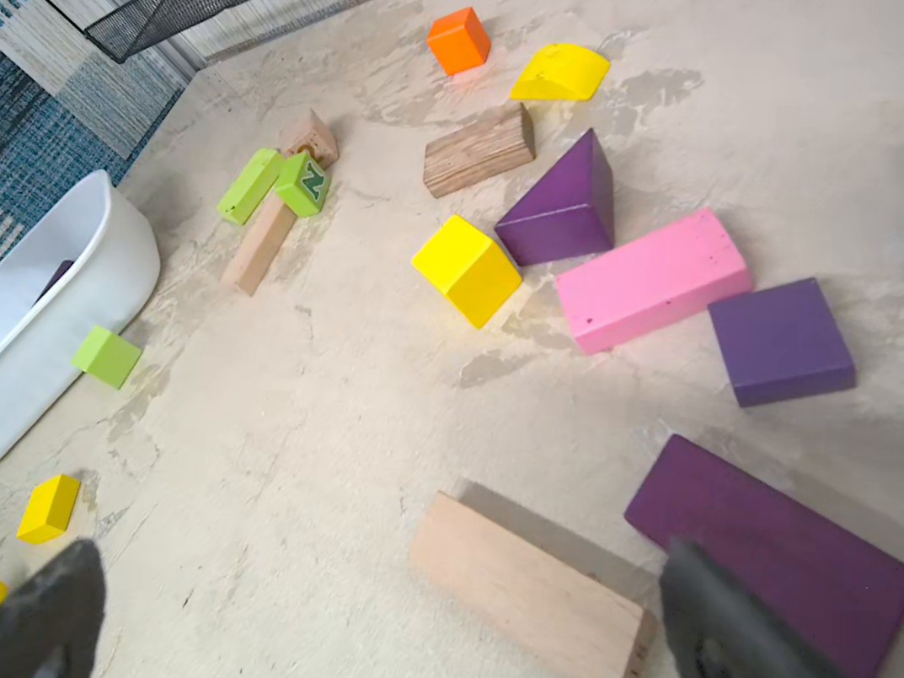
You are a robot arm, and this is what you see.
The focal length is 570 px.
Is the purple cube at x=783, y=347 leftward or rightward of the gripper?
right
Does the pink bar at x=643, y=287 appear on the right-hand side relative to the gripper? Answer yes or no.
yes
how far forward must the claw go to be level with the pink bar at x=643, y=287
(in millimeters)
approximately 117 millimetres
